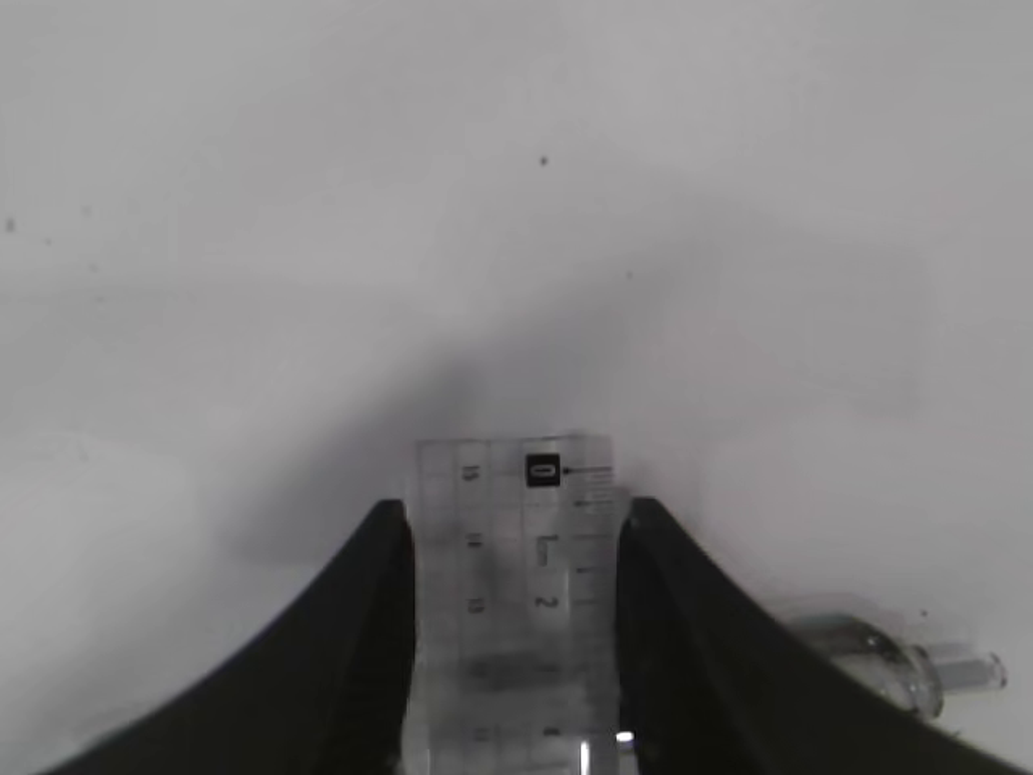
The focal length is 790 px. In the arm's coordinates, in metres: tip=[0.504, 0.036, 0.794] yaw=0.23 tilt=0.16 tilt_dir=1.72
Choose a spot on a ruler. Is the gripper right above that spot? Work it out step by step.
Ruler: pixel (518, 598)
Going straight down, the gripper lands at: (512, 518)
Gap right in the picture ≈ 0.001 m
Gap up in the picture ≈ -0.013 m
Picture right, in the arm's axes = (cos(yaw), sin(yaw)) = (cos(0.23), sin(0.23)) = (0.974, 0.228)
Picture up, in the arm's axes = (-sin(yaw), cos(yaw)) = (-0.228, 0.974)
Move = gap right * picture right + gap up * picture up = 0.001 * (0.974, 0.228) + (-0.013) * (-0.228, 0.974) = (0.004, -0.012) m
New position = tip + move = (0.504, 0.036) + (0.004, -0.012) = (0.508, 0.024) m
Distance to move = sqrt(0.004^2 + (-0.012)^2) = 0.013 m
Lined up (within 0.02 m)? 0.013 < 0.02, so yes
